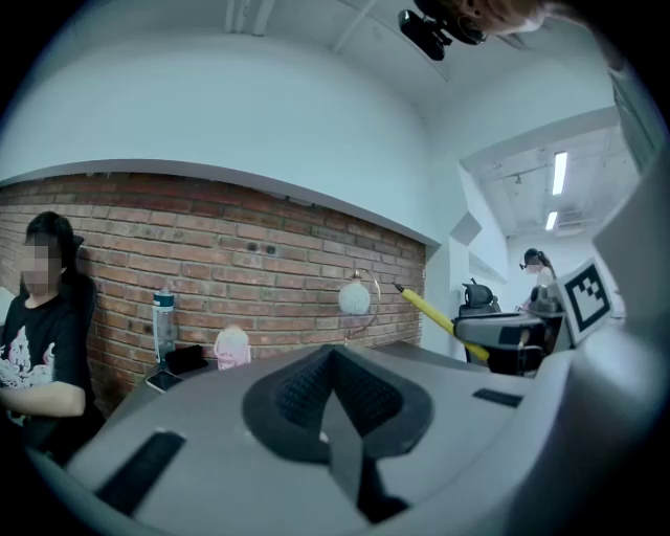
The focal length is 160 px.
(1) 200 centimetres — is the spot at (430, 260) closer than that to the camera?
(A) Yes
(B) No
Solution: A
(2) The spot at (453, 255) vs the spot at (238, 244), which is nearer the lens?
(A) the spot at (238, 244)
(B) the spot at (453, 255)
Solution: A
(3) Is the spot at (204, 347) or the spot at (475, 205) the nearer one?
(A) the spot at (475, 205)
(B) the spot at (204, 347)
Solution: B
(4) Could you estimate how far the spot at (380, 259) is from the camera?
(A) 60.9 centimetres
(B) 86.3 centimetres
Solution: B
(5) How far are the spot at (204, 347) and the spot at (453, 255) from each other?
(A) 66.5 centimetres
(B) 144.7 centimetres
(C) 30.6 centimetres
Solution: B
(6) From this vantage point, how far off is the spot at (361, 229)?
(A) 81.4 centimetres
(B) 30.8 centimetres
(C) 50.1 centimetres
(D) 19.0 centimetres
Solution: A
(7) Tell me how far it is between the spot at (238, 244) and the spot at (475, 205).
(A) 99.3 centimetres
(B) 379.5 centimetres
(C) 155.2 centimetres
(D) 242.7 centimetres
Solution: C
